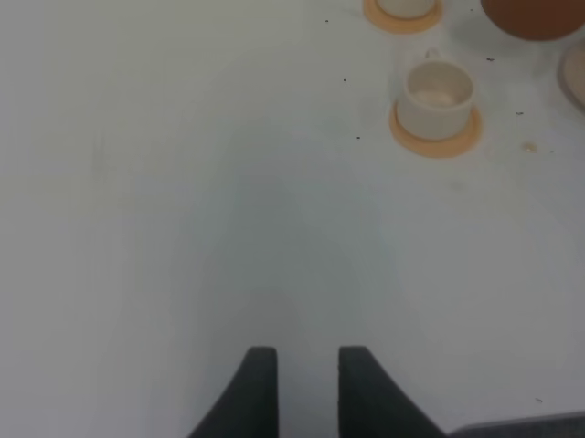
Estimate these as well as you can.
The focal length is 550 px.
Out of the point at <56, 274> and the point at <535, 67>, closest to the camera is the point at <56, 274>.
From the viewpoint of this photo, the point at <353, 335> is 11.6 in away.
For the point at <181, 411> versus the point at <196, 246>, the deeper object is the point at <196, 246>.
